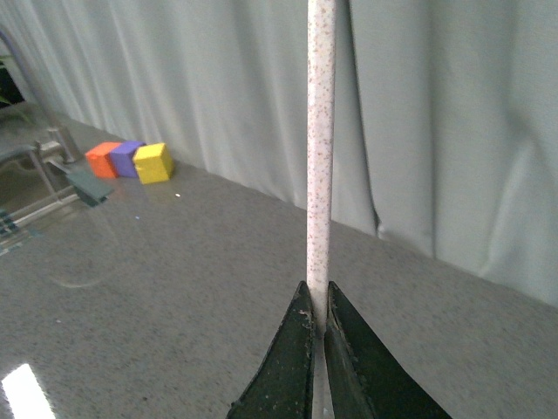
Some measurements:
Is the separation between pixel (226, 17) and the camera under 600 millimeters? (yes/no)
Yes.
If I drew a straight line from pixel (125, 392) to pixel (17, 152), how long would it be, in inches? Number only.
39.5
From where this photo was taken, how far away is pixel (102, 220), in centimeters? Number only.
68.0
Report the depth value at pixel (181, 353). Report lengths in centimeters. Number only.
39.7
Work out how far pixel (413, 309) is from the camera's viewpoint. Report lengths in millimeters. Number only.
400
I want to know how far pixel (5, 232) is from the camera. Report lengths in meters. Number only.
0.750
